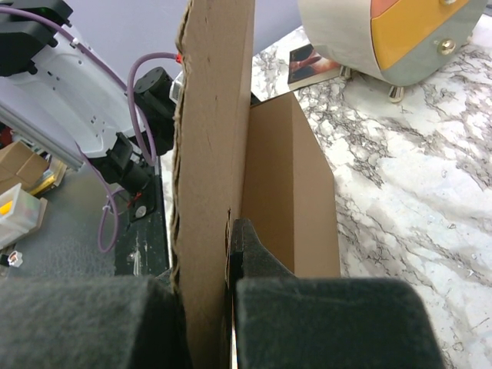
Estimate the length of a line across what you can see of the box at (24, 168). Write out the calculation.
Actual size ≈ 13.0 cm
Opposite edges: (24, 144), (24, 189)
Size in the image = 189 - 144 = 45 px
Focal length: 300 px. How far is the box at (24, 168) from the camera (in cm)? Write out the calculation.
Depth = focal length × actual size / size in the image = 300 × 13.0 / 45 = 86.7 cm
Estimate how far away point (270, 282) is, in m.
0.034
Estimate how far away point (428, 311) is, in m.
0.334
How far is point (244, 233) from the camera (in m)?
0.119
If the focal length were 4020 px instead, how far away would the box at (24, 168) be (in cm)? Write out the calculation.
Depth = focal length × actual size / size in the image = 4020 × 13.0 / 45 = 1161.3 cm
